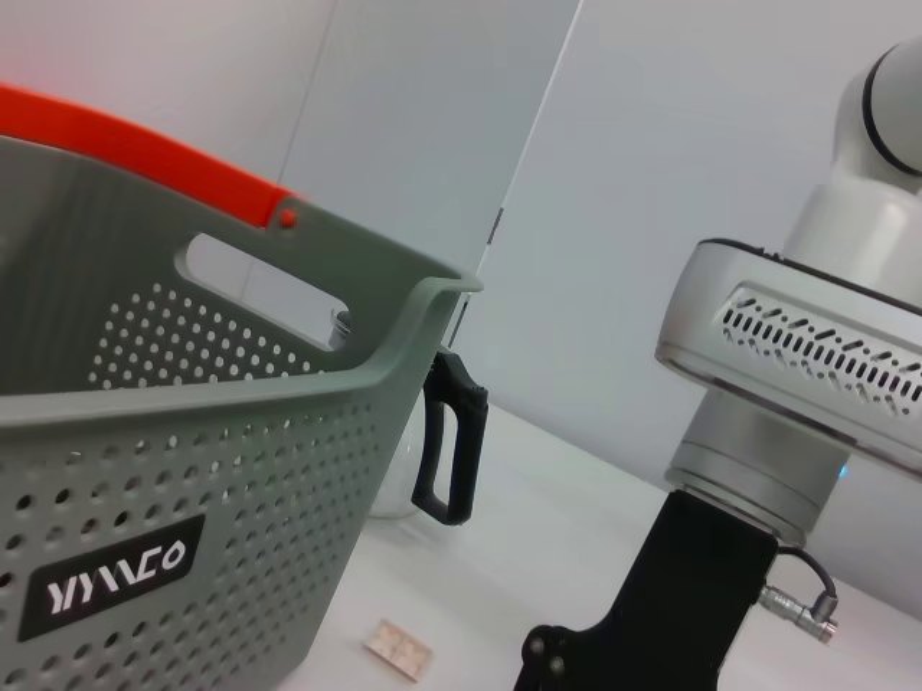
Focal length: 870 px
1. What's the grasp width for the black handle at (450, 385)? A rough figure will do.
About 4 cm.
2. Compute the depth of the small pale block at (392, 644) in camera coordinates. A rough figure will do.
About 44 cm.
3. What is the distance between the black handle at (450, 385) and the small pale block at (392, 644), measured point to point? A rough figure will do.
About 17 cm.
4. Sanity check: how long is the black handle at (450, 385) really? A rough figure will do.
About 11 cm.
